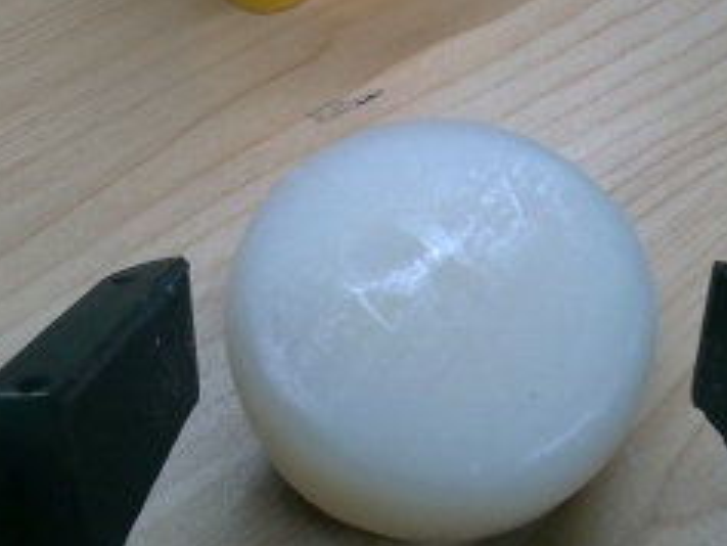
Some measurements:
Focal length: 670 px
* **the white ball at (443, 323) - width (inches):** 2.4
